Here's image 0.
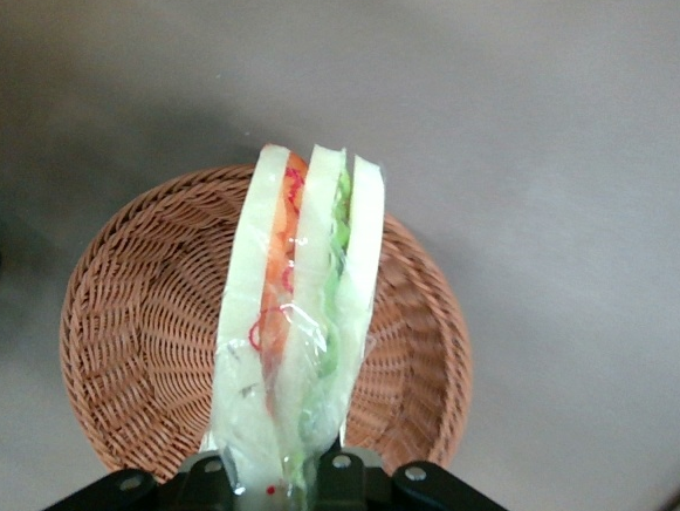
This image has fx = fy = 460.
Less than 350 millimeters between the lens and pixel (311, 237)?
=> yep
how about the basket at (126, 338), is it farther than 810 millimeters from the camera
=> nope
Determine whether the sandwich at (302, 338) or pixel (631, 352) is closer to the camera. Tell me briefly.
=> Depth-wise, of the sandwich at (302, 338) and pixel (631, 352), the nearer is the sandwich at (302, 338).
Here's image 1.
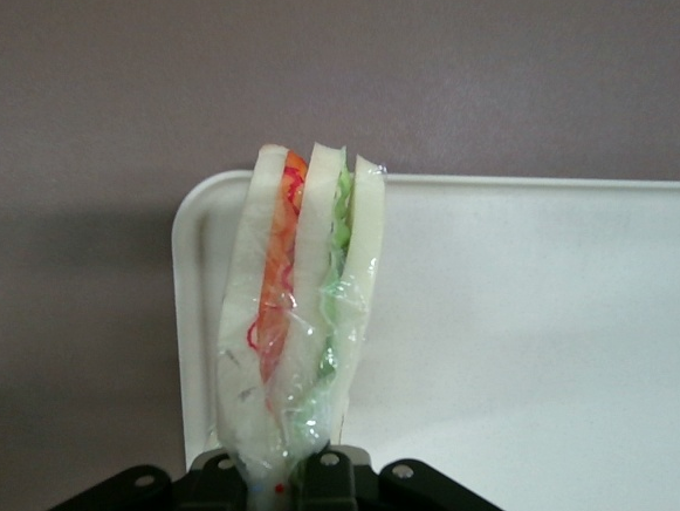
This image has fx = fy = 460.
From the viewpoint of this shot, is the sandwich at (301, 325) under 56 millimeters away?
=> nope
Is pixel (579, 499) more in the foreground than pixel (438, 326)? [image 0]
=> nope
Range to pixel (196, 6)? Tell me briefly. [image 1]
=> Seen from the camera, pixel (196, 6) lies at a depth of 216 millimeters.
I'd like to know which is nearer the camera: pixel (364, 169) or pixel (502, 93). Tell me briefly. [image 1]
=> Looking at pixel (364, 169) and pixel (502, 93), what sits nearer the lens is pixel (364, 169).
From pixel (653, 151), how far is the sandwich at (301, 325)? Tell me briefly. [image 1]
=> Pixel (653, 151) and the sandwich at (301, 325) are 219 millimeters apart.
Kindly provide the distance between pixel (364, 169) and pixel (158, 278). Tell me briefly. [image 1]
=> distance from pixel (364, 169) to pixel (158, 278) is roughly 132 millimeters
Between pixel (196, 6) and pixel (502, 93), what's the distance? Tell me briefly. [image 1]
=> The direct distance between pixel (196, 6) and pixel (502, 93) works out to 153 millimeters.
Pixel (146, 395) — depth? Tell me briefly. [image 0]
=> Measured from the camera, pixel (146, 395) is 373 millimeters away.
